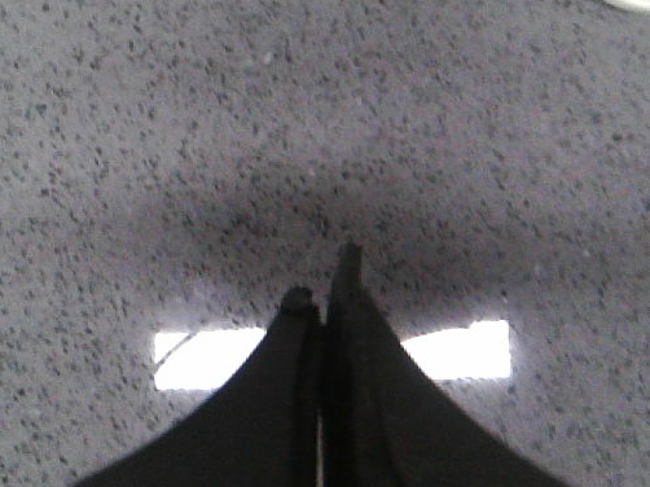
- distance camera to the spot at [269, 288]: 22.0cm
- distance camera to the spot at [528, 479]: 6.7cm
- distance camera to the spot at [110, 231]: 22.2cm
- distance camera to the spot at [3, 214]: 22.3cm
- distance camera to the spot at [198, 264]: 22.0cm
- distance camera to the spot at [449, 470]: 6.7cm
- the spot at [3, 214] to the spot at [439, 354] dist: 15.7cm
- the spot at [439, 354] z distance from camera: 21.7cm
